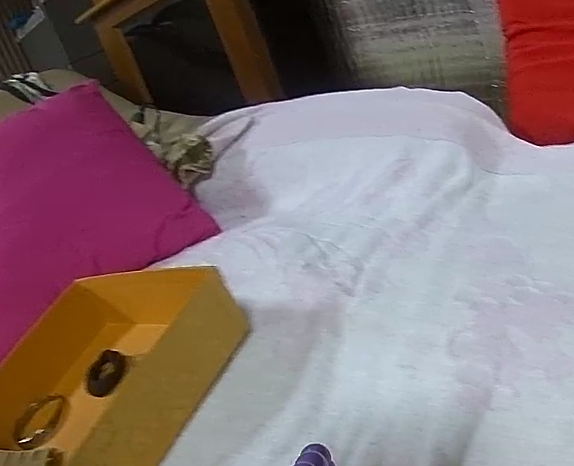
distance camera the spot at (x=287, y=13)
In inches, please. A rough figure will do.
40 inches
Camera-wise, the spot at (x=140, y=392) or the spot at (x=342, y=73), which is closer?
the spot at (x=140, y=392)
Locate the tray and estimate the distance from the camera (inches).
(x=152, y=408), 11 inches
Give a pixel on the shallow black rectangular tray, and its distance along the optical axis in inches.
not in frame
